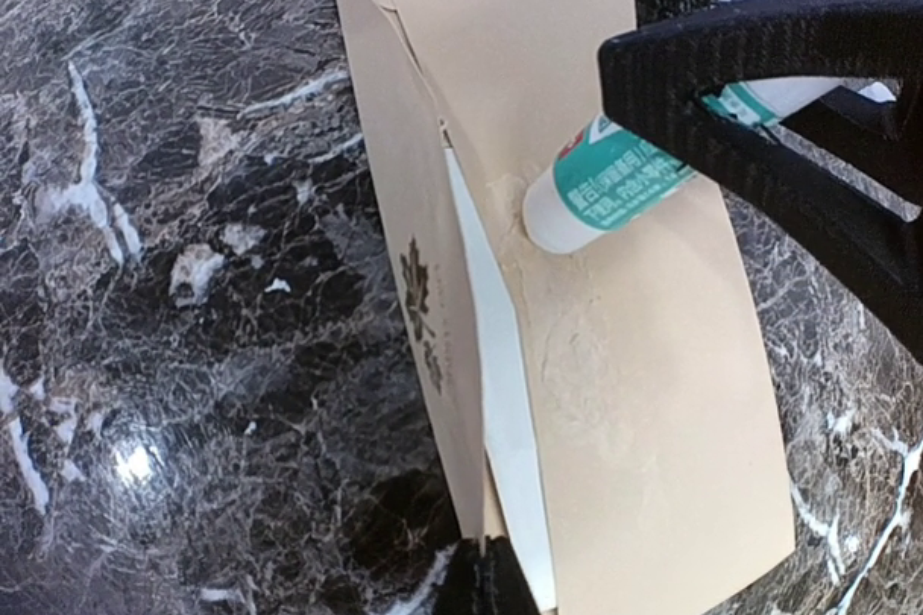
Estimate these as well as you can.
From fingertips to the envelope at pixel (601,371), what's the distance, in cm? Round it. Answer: 6 cm.
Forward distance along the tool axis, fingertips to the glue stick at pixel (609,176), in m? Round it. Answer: 0.04 m.
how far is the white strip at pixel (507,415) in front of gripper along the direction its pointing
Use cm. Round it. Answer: 4 cm.
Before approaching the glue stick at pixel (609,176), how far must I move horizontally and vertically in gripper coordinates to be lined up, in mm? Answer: Right: 25 mm, up: 65 mm.
